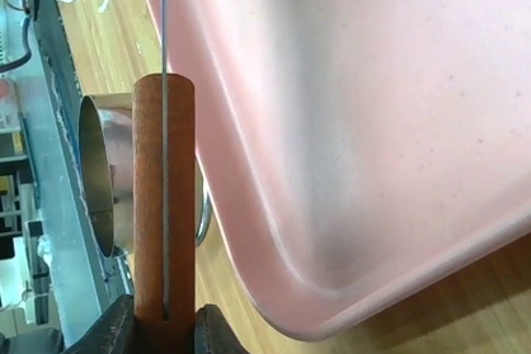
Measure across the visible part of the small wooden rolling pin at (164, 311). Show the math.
Physical span ≈ 1.3 cm
Edge pixels: (134, 312), (194, 311)
Apparent span = √((194 - 134)² + (312 - 311)²) = 60 px
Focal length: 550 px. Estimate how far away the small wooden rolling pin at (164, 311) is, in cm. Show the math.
Depth = focal length × physical span / apparent span = 550 × 1.3 / 60 = 11.9 cm
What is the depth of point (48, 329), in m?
1.280
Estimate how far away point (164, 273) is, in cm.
11.9
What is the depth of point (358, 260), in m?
0.122
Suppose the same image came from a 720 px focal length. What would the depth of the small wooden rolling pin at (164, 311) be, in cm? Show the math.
Depth = focal length × physical span / apparent span = 720 × 1.3 / 60 = 15.6 cm
